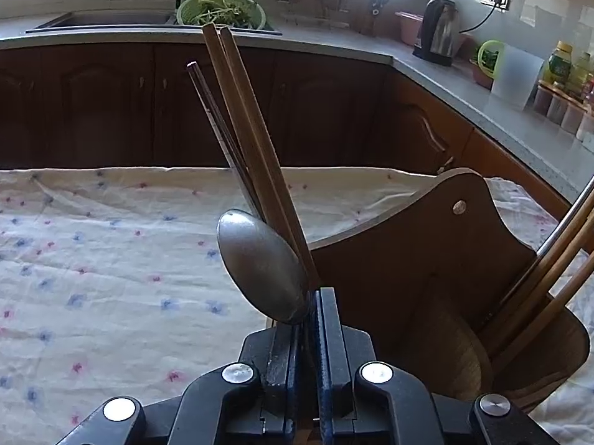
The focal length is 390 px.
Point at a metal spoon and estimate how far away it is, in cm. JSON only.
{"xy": [262, 267], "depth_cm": 9.9}
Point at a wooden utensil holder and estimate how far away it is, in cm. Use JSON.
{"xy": [421, 267], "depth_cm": 16.1}
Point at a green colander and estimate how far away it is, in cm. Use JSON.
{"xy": [221, 12], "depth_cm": 117.3}
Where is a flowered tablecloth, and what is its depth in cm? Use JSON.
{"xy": [72, 292], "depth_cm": 27.0}
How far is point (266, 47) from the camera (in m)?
1.034
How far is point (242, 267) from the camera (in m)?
0.099
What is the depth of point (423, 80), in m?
0.972
